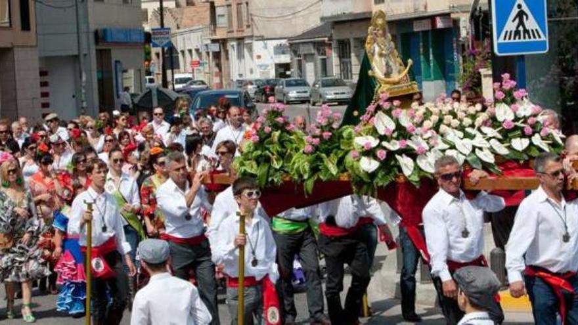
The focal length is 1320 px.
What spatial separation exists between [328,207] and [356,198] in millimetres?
314

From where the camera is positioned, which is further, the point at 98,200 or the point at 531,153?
the point at 98,200

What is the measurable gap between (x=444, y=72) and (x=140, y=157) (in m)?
36.8

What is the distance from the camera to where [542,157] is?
922 centimetres

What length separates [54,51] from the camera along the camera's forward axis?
151 feet

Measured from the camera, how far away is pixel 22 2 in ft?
134

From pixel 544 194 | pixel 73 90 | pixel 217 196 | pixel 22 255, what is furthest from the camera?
pixel 73 90

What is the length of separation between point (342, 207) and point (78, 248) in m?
3.59

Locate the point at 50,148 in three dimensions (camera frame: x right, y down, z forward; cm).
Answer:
(-360, -21, 1997)

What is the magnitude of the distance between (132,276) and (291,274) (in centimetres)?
158

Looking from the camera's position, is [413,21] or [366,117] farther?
[413,21]

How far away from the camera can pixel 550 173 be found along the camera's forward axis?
29.9 ft

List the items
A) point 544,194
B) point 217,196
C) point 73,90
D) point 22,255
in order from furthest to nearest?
point 73,90 → point 22,255 → point 217,196 → point 544,194

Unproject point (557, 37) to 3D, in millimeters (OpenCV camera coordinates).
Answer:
(3279, -1525, 16141)

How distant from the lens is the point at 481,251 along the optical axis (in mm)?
9859

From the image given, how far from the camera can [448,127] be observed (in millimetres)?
10352

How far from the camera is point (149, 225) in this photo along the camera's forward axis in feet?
46.4

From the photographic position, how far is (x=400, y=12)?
176ft

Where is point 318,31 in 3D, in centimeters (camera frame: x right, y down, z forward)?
(169, -744, 7475)

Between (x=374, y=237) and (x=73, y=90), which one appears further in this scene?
(x=73, y=90)

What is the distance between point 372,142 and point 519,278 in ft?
5.72

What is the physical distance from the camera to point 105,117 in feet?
83.4

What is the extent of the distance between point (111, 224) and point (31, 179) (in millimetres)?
4154
